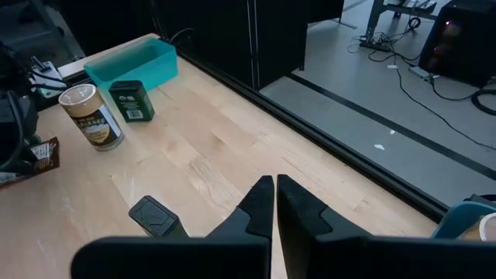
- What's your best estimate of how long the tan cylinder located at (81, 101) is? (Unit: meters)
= 0.121
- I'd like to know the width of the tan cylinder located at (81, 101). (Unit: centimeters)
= 5.7
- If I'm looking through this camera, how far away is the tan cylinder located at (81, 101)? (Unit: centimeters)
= 40.8
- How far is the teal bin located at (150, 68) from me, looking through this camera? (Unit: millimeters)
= 569
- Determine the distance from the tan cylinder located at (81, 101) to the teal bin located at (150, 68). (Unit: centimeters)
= 19.6
